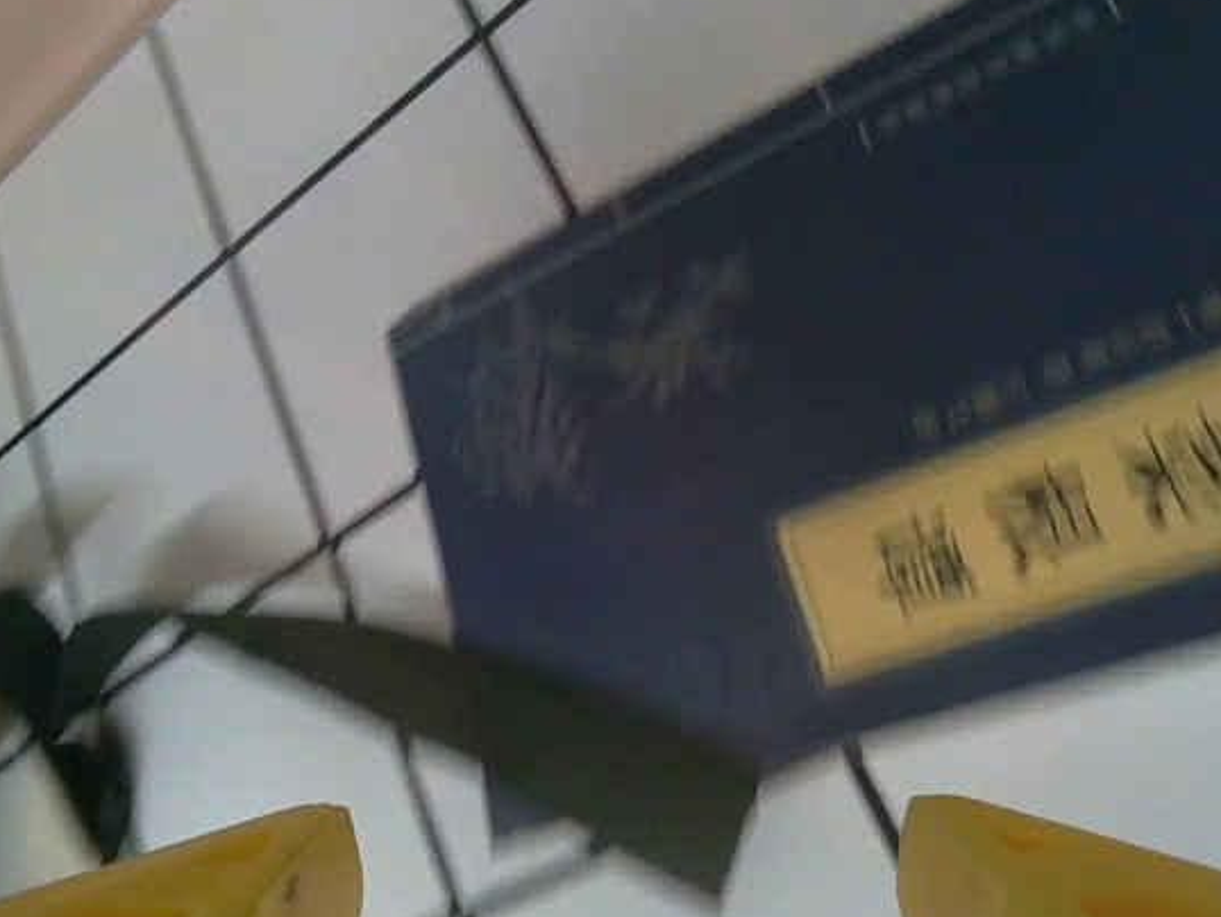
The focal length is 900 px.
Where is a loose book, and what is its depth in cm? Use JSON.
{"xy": [904, 393], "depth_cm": 17.0}
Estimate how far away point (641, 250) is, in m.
0.199
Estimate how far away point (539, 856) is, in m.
0.202
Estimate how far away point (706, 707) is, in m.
0.177
